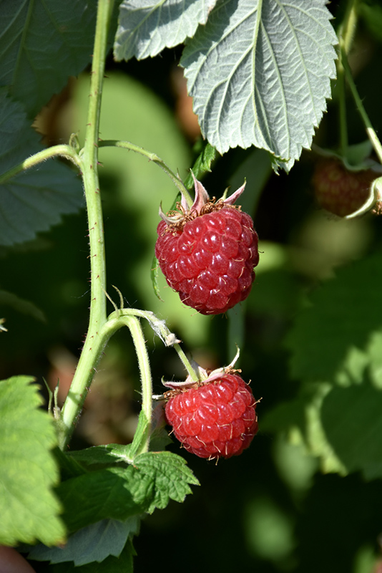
will need to grip the unripe raspberry at (208,252), how wide is it
(in cm)
2.0

What's the span of the green branch at (153,159) along its longest direction in cm?
2.2

